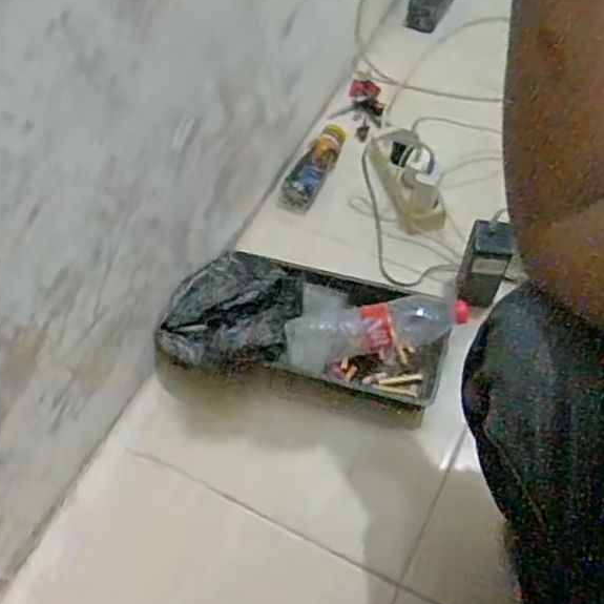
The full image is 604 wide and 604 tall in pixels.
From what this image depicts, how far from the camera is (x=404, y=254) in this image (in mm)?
968

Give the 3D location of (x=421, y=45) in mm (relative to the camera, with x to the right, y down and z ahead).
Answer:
(225, -480, 1213)

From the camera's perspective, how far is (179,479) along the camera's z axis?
808 millimetres

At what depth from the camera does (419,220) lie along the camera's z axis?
0.967m

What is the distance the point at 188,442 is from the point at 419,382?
1.044 ft

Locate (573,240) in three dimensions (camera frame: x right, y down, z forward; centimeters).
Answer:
(18.1, -4.1, 42.5)

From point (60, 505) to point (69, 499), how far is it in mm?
17

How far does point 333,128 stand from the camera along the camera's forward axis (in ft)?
3.524

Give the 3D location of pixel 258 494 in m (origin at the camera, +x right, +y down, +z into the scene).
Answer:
(-0.054, 0.244, 0.802)

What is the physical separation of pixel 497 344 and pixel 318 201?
595mm

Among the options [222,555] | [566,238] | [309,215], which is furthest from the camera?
[309,215]

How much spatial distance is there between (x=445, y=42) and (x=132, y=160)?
0.765m

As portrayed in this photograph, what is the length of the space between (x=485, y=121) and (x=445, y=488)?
65.4 cm

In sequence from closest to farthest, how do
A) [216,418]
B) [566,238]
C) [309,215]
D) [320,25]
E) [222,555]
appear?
[566,238]
[222,555]
[216,418]
[309,215]
[320,25]

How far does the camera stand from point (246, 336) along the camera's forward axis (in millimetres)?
809

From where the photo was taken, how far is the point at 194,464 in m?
0.824

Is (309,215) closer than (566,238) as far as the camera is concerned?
No

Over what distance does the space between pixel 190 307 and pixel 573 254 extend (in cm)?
50.8

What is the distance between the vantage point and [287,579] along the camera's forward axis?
73.7 cm

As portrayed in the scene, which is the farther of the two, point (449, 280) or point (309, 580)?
point (449, 280)

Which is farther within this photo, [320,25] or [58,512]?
[320,25]

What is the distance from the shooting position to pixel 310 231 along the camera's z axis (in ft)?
3.264

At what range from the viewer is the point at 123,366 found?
32.85 inches
